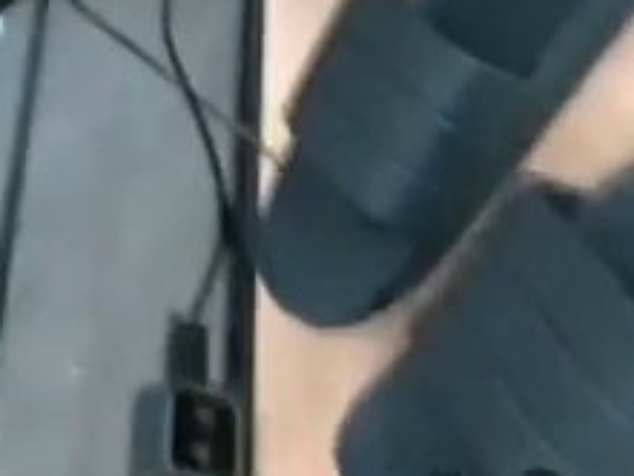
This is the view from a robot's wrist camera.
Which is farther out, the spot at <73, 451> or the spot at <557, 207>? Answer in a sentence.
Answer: Checking the spot at <73, 451> against the spot at <557, 207>, the farther from the camera turns out to be the spot at <73, 451>.
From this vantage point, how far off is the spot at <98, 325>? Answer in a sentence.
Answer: From the viewpoint of this photo, the spot at <98, 325> is 2.23 m away.
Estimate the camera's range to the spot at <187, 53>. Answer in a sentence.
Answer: Judging by eye, the spot at <187, 53> is 0.63 m from the camera.
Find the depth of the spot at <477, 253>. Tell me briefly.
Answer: The scene depth at the spot at <477, 253> is 0.28 m.
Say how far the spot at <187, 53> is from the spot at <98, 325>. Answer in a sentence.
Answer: The spot at <187, 53> and the spot at <98, 325> sit about 1.69 m from each other.
